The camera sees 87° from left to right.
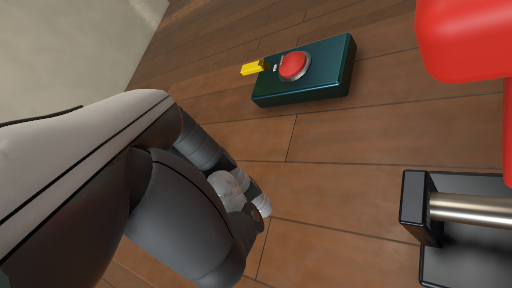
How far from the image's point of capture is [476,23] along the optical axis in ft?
0.23

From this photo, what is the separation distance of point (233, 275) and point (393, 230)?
1.516 ft

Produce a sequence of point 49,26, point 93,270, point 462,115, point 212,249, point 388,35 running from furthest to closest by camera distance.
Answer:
1. point 49,26
2. point 388,35
3. point 462,115
4. point 212,249
5. point 93,270

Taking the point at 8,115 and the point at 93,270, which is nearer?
the point at 93,270

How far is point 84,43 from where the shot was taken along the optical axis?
394.8 cm

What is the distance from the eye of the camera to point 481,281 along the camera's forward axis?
1.032 feet

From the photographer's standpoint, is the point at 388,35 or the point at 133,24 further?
the point at 133,24

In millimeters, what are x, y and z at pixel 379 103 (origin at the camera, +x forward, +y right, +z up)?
(597, 272, 89)

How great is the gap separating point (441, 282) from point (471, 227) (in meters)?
0.08

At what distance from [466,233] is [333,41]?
50.9 cm

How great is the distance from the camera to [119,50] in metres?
4.32

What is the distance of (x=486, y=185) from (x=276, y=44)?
2175mm

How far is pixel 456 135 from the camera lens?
47.7cm

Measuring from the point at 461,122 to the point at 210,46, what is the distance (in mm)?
2983

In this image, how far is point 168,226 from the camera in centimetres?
8.1

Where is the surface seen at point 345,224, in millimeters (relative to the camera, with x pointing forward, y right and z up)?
(528, 174, -157)

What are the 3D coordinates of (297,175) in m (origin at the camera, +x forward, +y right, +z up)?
(0.647, 0.099, -0.075)

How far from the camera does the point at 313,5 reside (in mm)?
2242

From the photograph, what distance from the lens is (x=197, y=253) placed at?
0.09 meters

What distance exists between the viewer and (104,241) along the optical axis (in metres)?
0.06

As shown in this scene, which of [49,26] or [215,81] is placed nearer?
[215,81]

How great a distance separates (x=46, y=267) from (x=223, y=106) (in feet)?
3.08

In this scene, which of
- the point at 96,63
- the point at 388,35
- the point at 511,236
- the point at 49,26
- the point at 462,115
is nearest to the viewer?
the point at 511,236
